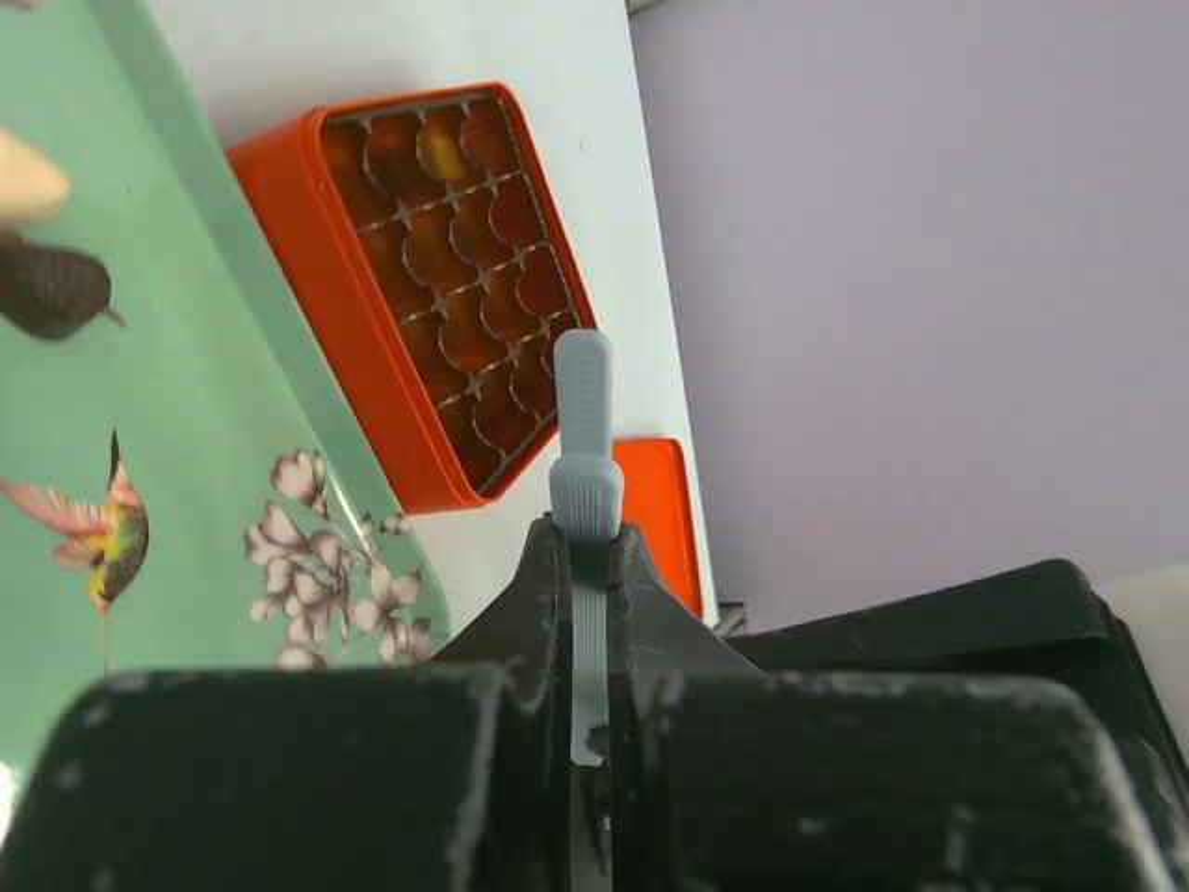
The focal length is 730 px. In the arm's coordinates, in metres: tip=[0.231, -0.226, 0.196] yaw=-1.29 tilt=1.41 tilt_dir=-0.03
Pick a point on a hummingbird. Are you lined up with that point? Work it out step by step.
Hummingbird: pixel (104, 543)
Where the gripper would land if lowered straight down: (91, 599)
Offset right in the picture ≈ 0.000 m
Offset up in the picture ≈ 0.018 m
Picture right, in the arm's axes = (cos(yaw), sin(yaw)) = (cos(-1.29), sin(-1.29)) = (0.277, -0.961)
Picture up, in the arm's axes = (-sin(yaw), cos(yaw)) = (0.961, 0.277)
Move = offset right * picture right + offset up * picture up = 0.000 * (0.277, -0.961) + 0.018 * (0.961, 0.277) = (0.017, 0.005) m
Target = tip + move = (0.231, -0.226) + (0.017, 0.005) = (0.248, -0.221) m
Length of the move = sqrt(0.017^2 + 0.005^2) = 0.018 m
Lined up (within 0.02 m)? 0.018 < 0.02, so yes
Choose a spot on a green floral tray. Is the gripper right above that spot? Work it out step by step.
Green floral tray: pixel (199, 511)
Where the gripper would land if lowered straight down: (91, 599)
Offset right in the picture ≈ 0.030 m
Offset up in the picture ≈ 0.036 m
Picture right, in the arm's axes = (cos(yaw), sin(yaw)) = (cos(-1.29), sin(-1.29)) = (0.277, -0.961)
Picture up, in the arm's axes = (-sin(yaw), cos(yaw)) = (0.961, 0.277)
Move = offset right * picture right + offset up * picture up = 0.030 * (0.277, -0.961) + 0.036 * (0.961, 0.277) = (0.043, -0.019) m
Target = tip + move = (0.231, -0.226) + (0.043, -0.019) = (0.274, -0.245) m
Length of the move = sqrt(0.043^2 + (-0.019)^2) = 0.047 m
Lined up (within 0.02 m)? 0.047 >= 0.02, so no
